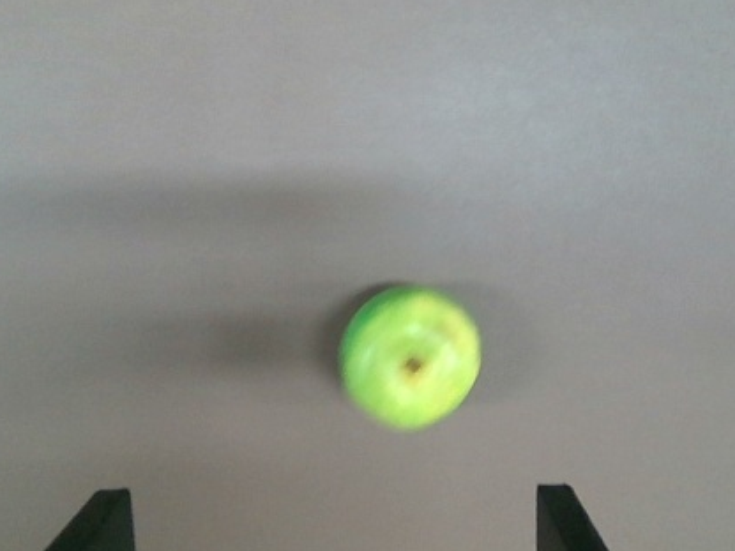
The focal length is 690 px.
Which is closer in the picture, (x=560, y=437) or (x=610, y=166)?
(x=610, y=166)

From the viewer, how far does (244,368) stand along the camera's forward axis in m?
0.45

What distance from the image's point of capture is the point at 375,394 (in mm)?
394

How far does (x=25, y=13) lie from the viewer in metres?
0.42

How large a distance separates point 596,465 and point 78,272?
1.190ft

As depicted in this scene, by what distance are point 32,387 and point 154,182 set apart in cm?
16.4

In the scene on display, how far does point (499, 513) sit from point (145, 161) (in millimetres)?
327

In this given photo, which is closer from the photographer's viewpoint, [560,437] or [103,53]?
[103,53]

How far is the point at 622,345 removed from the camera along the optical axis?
0.44m

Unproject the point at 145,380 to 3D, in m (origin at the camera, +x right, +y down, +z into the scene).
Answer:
(-0.147, 0.070, 0.458)

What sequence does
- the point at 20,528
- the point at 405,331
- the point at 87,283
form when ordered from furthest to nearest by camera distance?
the point at 20,528 > the point at 87,283 > the point at 405,331

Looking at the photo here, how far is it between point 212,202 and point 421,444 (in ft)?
0.68

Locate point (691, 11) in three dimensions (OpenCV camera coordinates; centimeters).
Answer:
(19.3, -15.8, 39.6)

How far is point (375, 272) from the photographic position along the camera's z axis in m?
0.44

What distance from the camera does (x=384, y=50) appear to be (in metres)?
0.41

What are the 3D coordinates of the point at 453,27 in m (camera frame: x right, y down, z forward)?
(0.052, -0.150, 0.405)

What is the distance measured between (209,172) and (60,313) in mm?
138

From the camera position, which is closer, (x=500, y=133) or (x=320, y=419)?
(x=500, y=133)

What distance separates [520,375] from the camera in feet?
1.46

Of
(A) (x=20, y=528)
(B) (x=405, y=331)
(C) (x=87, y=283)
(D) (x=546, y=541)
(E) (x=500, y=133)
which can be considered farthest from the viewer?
(A) (x=20, y=528)

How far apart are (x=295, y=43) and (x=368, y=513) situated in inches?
12.24

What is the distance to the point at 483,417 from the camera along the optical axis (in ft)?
1.48

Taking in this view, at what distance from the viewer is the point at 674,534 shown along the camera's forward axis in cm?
46.0
